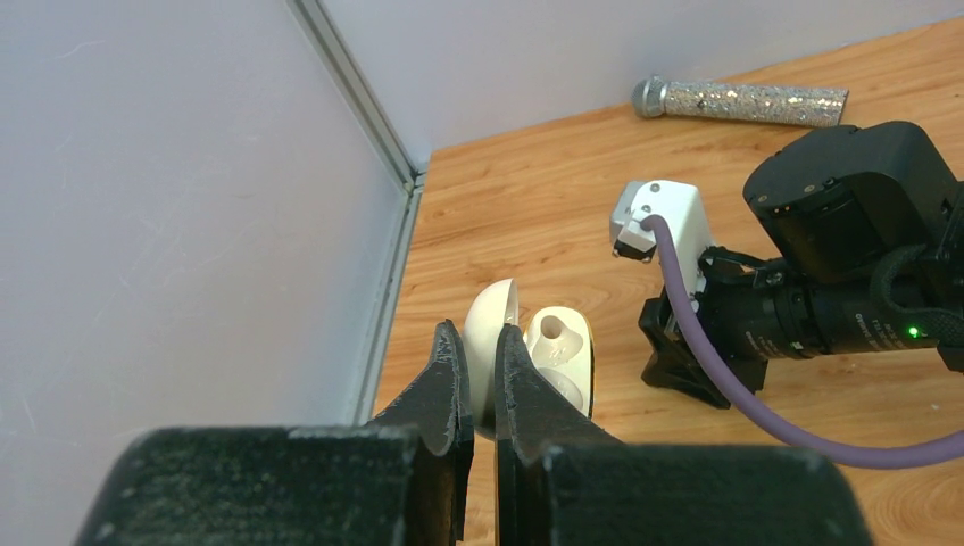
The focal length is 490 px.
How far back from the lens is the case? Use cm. 15.9
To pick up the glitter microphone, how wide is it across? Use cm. 4.0
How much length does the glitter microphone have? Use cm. 22.6
